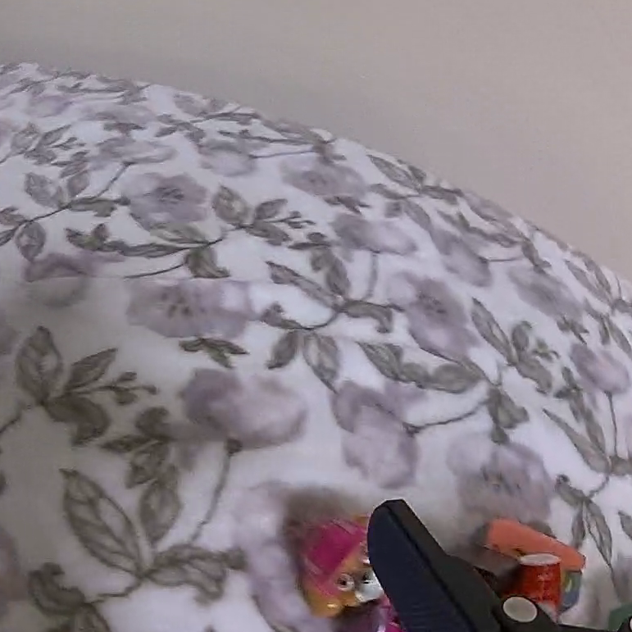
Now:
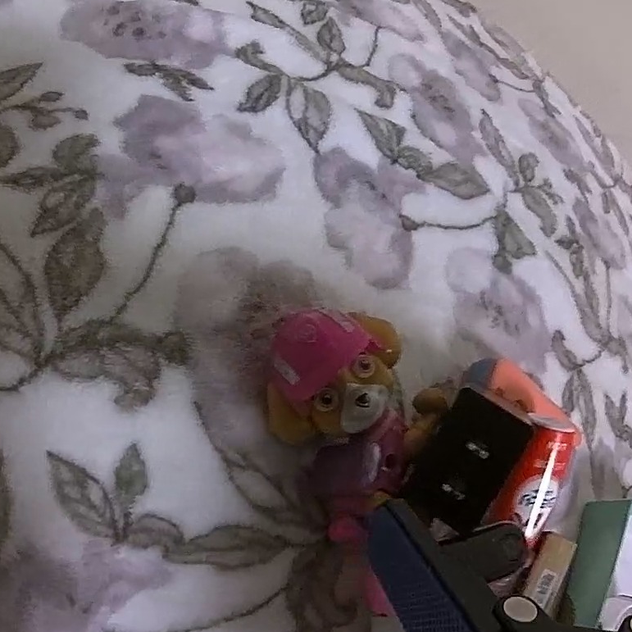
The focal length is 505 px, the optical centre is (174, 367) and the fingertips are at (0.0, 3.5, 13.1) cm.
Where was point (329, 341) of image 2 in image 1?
[346, 540]
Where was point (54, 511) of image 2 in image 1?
out of view
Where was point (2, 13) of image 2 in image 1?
[80, 304]
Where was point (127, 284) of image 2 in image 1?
[198, 518]
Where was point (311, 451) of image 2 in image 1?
[340, 618]
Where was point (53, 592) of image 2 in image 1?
out of view
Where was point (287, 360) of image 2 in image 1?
[316, 557]
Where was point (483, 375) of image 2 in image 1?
[481, 538]
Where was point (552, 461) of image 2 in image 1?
[543, 590]
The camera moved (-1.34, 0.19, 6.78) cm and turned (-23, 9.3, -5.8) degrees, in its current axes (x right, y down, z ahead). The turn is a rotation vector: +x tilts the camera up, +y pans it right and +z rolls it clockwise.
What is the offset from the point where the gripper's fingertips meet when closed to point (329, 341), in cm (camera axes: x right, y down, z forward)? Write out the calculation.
Match in image 1: (346, 540)
Lens distortion: too large to triangulate
Depth ≈ 13.5 cm
Right of the camera ≈ 4.3 cm
Down from the camera ≈ -0.7 cm
Offset = (right, down, depth) - fingertips = (4.3, -0.7, 13.5) - (0.0, 3.5, 13.1) = (4.3, -4.2, 0.4) cm
Would closing now pinch that exact spot? no
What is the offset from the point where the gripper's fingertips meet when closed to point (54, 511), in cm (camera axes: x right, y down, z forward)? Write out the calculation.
Match in image 1: out of view, so can't triangulate
Depth ≈ 13.9 cm
Right of the camera ≈ -3.5 cm
Down from the camera ≈ 4.2 cm
Offset = (right, down, depth) - fingertips = (-3.5, 4.2, 13.9) - (0.0, 3.5, 13.1) = (-3.5, 0.7, 0.8) cm
Would closing now pinch that exact spot? maybe
